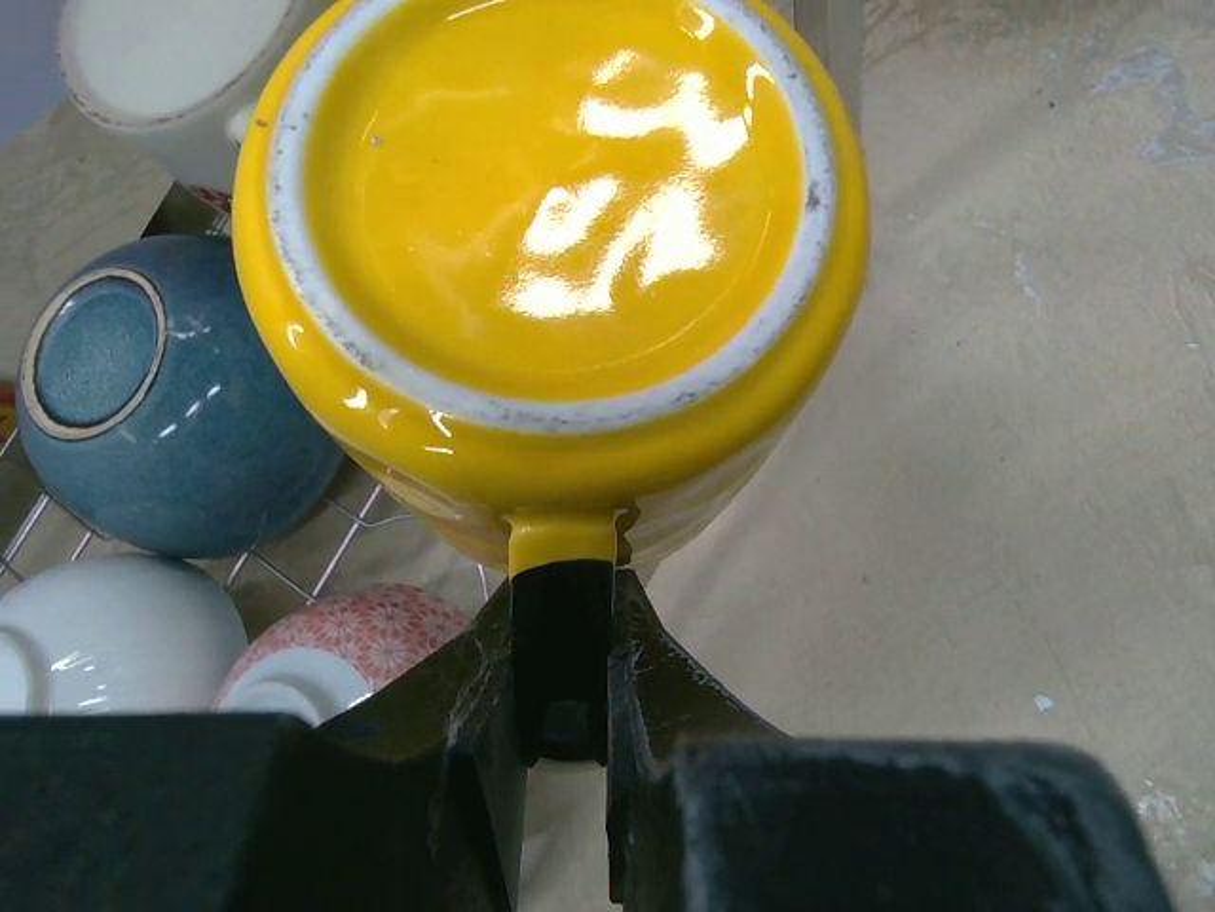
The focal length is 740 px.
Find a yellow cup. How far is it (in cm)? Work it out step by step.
Location: (551, 236)
Endpoints: (243, 287), (860, 287)
Apparent size = 860 - 243 = 617 px
Physical size: about 7.5 cm
Depth = focal length * physical size / apparent size = 740 * 7.5 / 617 = 9.0 cm
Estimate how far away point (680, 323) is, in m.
0.086
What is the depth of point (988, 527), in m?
0.280
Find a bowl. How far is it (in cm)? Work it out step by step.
Location: (162, 422)
Endpoints: (86, 269), (234, 551)
Apparent size = sqrt((234 - 86)^2 + (551 - 269)^2) = 318 px
Physical size: about 12.0 cm
Depth = focal length * physical size / apparent size = 740 * 12.0 / 318 = 27.9 cm
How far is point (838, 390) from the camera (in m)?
0.307
